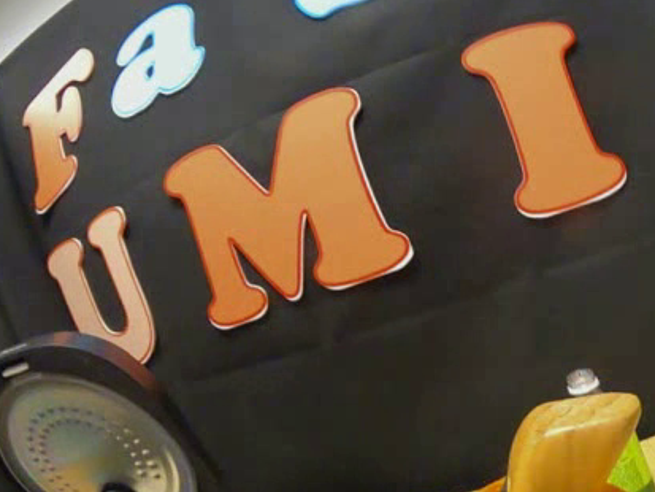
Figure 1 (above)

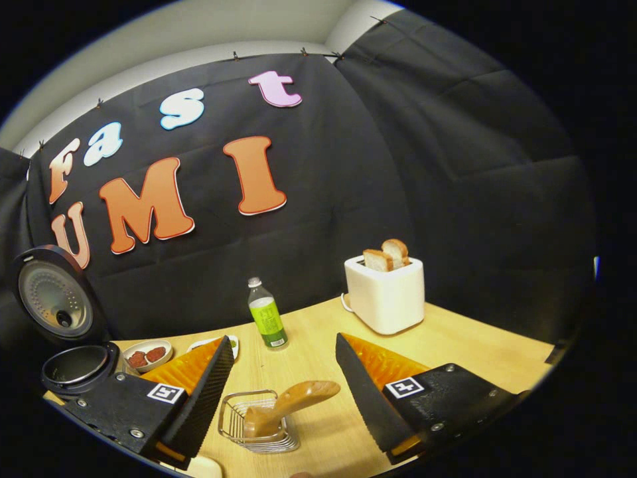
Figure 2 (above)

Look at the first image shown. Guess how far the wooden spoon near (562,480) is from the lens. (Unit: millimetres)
It's 88 mm away.
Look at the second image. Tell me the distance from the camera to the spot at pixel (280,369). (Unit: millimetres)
Looks like 360 mm.
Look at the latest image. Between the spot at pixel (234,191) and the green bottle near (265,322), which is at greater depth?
The spot at pixel (234,191) is further.
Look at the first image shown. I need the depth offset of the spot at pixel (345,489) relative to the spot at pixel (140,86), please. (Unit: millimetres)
Approximately -132 mm.
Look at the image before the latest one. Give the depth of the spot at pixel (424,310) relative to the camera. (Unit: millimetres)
Approximately 699 mm.
